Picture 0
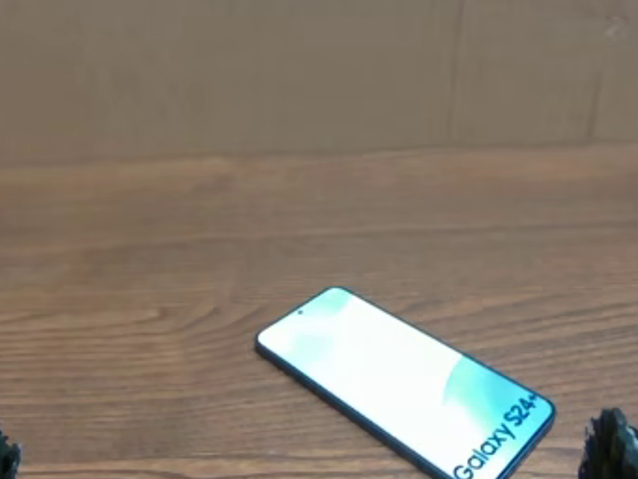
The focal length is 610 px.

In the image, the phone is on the right.
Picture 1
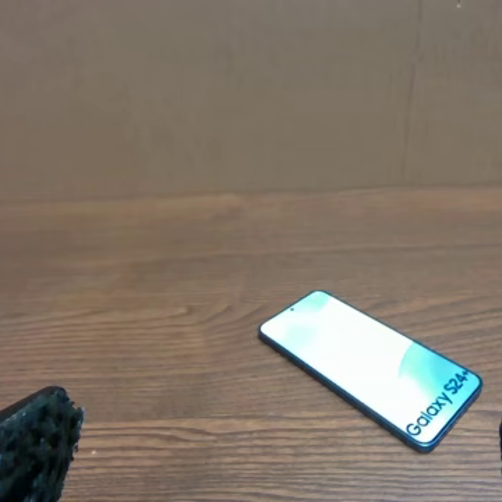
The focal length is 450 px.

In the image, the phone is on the right.
